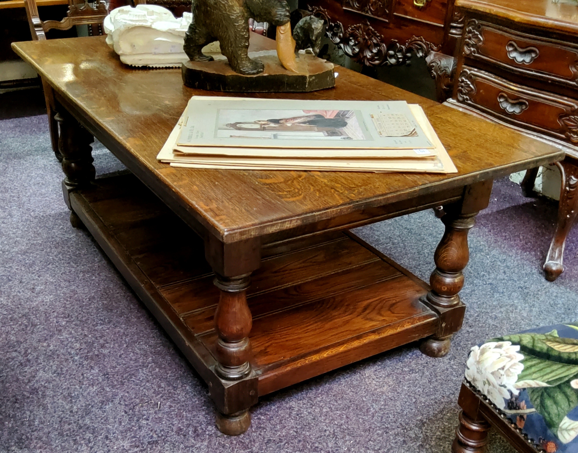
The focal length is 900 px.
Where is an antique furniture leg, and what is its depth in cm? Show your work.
Pixel: (232, 332)
Edges: (232, 244), (234, 435)
Apparent span = sqrt((234 - 232)^2 + (435 - 244)^2) = 191 px
Real span: about 39.4 cm
Distance = focal length * real span / apparent span = 900 * 39.4 / 191 = 185.7 cm
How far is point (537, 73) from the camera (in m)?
2.399
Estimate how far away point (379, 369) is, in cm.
216.0
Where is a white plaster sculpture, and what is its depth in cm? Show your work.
Pixel: (147, 36)
Edges: (104, 26), (182, 43)
Apparent span = sqrt((182 - 104)^2 + (43 - 26)^2) = 80 px
Real span: about 22.1 cm
Distance = focal length * real span / apparent span = 900 * 22.1 / 80 = 248.6 cm
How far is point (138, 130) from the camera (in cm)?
198.3
